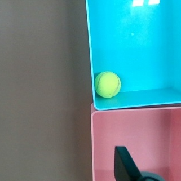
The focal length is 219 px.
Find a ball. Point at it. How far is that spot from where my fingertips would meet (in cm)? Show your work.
Where the fingertips would meet: pixel (52, 151), depth ≈ 16.4 cm
Ball: pixel (108, 84), depth ≈ 53.2 cm
Forward = object depth − fingertip depth = 53.2 − 16.4 = 36.8 cm
Right of the fingertips ≈ 11.1 cm
Down from the fingertips ≈ -2.8 cm
Distance = √(forward² + right² + down²) = √(36.8² + 11.1² + (-2.8)²) = 38.5 cm
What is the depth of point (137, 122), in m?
0.60
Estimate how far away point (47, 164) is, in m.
0.62
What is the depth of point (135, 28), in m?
0.56
